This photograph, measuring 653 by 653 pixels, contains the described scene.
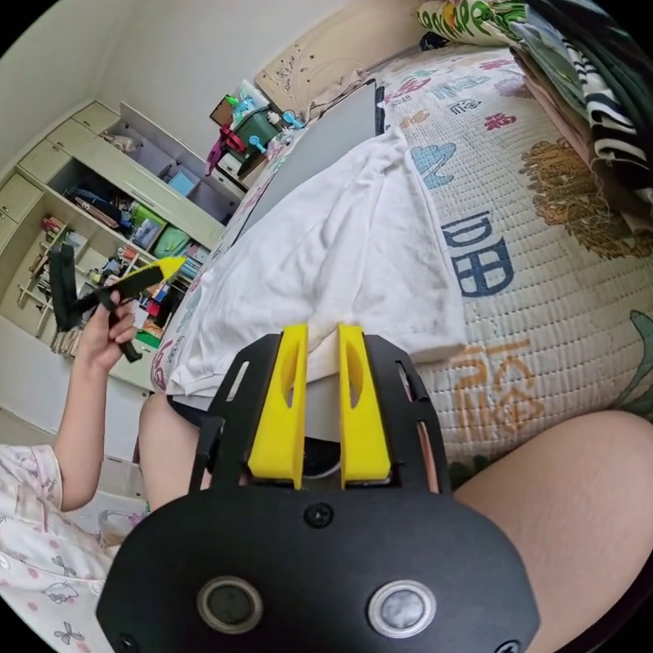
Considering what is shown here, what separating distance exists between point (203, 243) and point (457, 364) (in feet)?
10.704

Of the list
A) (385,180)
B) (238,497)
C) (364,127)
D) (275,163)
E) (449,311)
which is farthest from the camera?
(275,163)

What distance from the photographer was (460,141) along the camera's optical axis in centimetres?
26.5

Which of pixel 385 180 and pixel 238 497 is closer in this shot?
pixel 238 497

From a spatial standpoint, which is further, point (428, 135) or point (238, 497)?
point (428, 135)

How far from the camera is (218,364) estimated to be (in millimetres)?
342

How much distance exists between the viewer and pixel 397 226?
0.260 m

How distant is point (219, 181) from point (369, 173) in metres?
2.765

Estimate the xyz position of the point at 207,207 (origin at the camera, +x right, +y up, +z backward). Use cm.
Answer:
(-173.4, 176.4, -300.1)

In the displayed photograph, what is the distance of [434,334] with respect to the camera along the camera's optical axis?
17.7cm

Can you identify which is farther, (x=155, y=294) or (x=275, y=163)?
(x=155, y=294)

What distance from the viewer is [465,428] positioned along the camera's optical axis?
0.155 meters

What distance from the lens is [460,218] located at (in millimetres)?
217

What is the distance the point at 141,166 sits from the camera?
6.706ft

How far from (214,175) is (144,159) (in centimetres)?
138.5

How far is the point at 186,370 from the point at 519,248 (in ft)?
1.803

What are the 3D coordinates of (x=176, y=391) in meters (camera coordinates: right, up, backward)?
(-0.326, -0.142, -0.443)

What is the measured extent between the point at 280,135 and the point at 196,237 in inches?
66.28

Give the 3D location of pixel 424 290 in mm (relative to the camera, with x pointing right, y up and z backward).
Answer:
(88, 32, -200)

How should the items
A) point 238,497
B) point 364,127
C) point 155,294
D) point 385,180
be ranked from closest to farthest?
point 238,497 < point 385,180 < point 364,127 < point 155,294

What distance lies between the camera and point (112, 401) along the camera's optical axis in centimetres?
215.2

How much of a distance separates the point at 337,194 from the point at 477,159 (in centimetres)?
21.4

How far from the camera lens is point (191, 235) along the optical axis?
8.528ft
